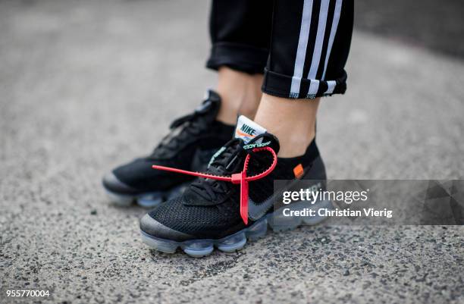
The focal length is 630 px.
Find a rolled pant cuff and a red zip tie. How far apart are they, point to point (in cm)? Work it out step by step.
Rolled pant cuff: at (301, 86), depth ≈ 79.8 cm
Red zip tie: at (233, 177), depth ≈ 81.5 cm
Gap in the image plane ≈ 14.6 cm
Depth gap = 81.5 − 79.8 = 1.7 cm
Total distance = √(gap in the image plane² + depth gap²) = √(14.6² + 1.7²) = 14.7 cm
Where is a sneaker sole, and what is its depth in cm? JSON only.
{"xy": [240, 235], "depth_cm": 83.9}
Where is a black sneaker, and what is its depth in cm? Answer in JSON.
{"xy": [230, 198], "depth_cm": 82.6}
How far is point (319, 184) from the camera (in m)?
0.89
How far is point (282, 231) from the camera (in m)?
0.88
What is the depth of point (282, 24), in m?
0.80
